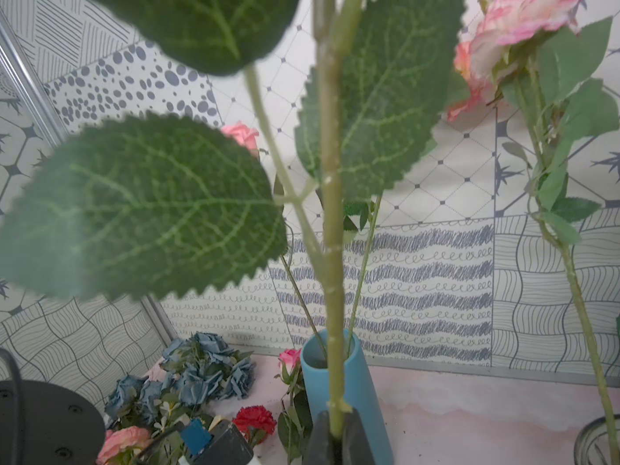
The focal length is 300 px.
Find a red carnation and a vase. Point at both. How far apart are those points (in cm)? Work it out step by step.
Red carnation: at (255, 422), depth ≈ 47.8 cm
Vase: at (361, 397), depth ≈ 33.7 cm
Difference in the image plane ≈ 18.7 cm
Depth difference = 47.8 − 33.7 = 14.1 cm
Total distance = √(difference in the image plane² + depth difference²) = √(18.7² + 14.1²) = 23.4 cm
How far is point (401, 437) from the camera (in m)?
0.457
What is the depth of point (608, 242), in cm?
40.1
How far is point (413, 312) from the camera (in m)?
0.549
